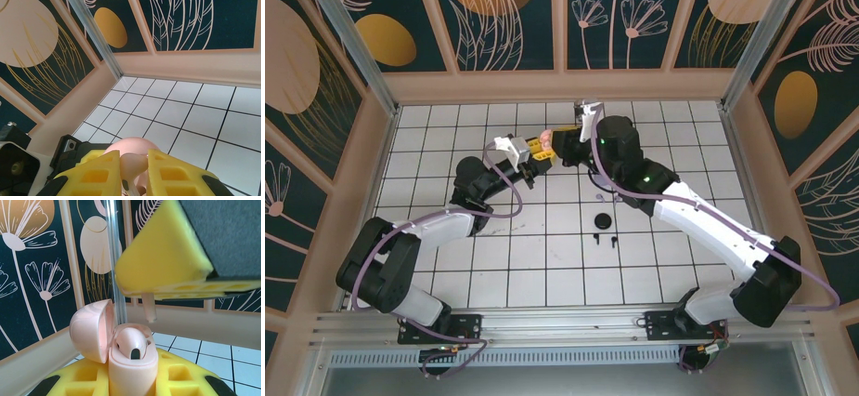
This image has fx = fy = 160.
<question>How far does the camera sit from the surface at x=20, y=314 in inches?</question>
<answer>17.9 inches</answer>
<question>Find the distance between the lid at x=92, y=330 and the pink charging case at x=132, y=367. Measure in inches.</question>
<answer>0.8 inches</answer>
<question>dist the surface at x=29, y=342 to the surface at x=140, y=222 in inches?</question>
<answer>24.9 inches</answer>
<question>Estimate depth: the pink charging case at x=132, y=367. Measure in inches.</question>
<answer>2.3 inches</answer>
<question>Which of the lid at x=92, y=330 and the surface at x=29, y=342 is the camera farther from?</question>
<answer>the surface at x=29, y=342</answer>
